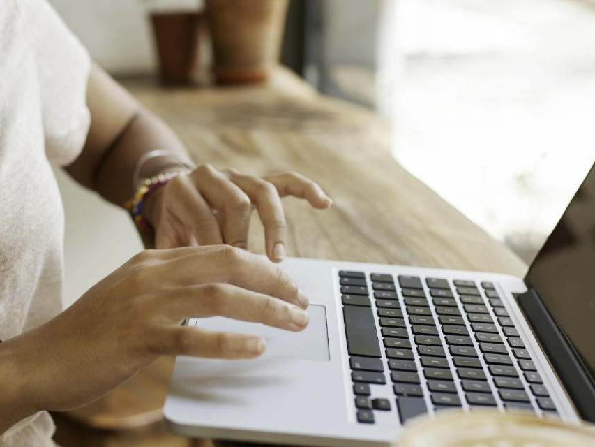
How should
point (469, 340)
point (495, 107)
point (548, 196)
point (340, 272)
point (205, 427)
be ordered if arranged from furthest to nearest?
point (495, 107) → point (548, 196) → point (340, 272) → point (469, 340) → point (205, 427)

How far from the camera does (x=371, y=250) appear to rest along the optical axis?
948 mm

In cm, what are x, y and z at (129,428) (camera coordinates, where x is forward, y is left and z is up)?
(98, 20, -24)

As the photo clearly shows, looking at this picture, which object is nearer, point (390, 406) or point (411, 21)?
point (390, 406)

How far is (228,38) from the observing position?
1.92m

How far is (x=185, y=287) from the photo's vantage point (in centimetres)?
56

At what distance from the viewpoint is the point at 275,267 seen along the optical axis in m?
0.59

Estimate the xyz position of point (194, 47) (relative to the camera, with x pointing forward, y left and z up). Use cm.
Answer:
(201, 24, 42)

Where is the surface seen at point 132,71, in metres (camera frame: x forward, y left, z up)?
(2.16, 0.43, 0.39)

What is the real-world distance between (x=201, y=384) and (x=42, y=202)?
33 centimetres

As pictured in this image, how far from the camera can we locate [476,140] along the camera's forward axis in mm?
2633

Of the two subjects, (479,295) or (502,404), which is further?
(479,295)

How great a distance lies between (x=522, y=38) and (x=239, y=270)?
2.60 metres

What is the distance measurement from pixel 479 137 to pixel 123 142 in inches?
68.8

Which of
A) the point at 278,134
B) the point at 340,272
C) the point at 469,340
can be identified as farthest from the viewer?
the point at 278,134

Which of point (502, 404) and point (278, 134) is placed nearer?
point (502, 404)

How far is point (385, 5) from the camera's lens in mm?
2146

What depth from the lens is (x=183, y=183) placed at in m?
0.83

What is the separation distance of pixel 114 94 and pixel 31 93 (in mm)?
237

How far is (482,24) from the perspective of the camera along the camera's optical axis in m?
2.89

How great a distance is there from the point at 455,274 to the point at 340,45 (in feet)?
5.08

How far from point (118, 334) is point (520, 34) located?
8.76 feet

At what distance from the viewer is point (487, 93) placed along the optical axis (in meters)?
2.84
